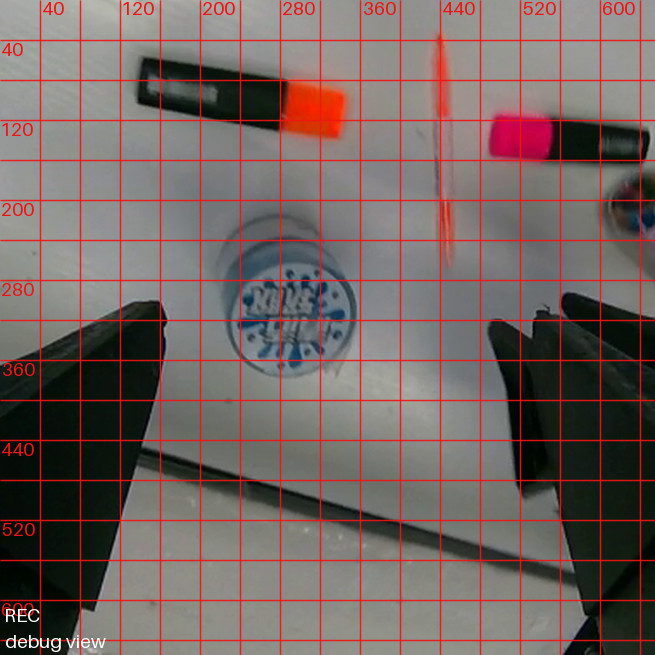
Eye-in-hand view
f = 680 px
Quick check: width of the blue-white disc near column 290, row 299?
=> Approximately 6.1cm.
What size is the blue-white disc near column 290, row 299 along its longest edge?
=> About 8.8cm.
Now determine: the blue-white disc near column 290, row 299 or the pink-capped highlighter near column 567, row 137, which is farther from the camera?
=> The pink-capped highlighter is the farther one.
